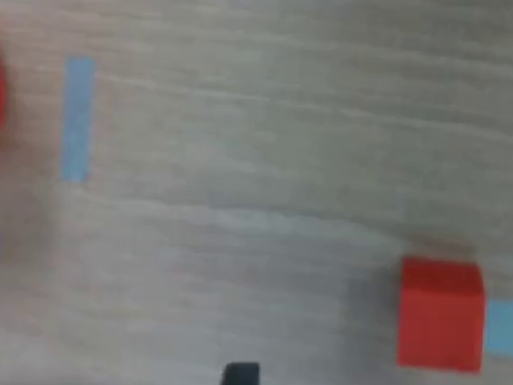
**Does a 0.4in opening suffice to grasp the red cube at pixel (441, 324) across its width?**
no

